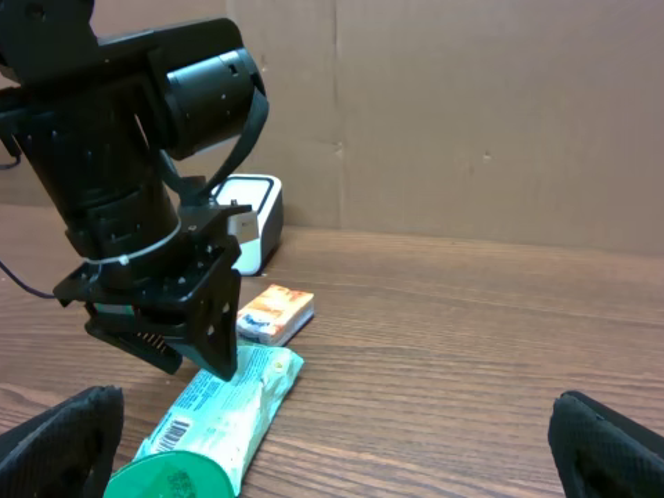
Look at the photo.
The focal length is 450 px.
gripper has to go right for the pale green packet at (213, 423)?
no
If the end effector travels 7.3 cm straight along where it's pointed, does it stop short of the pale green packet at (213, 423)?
yes
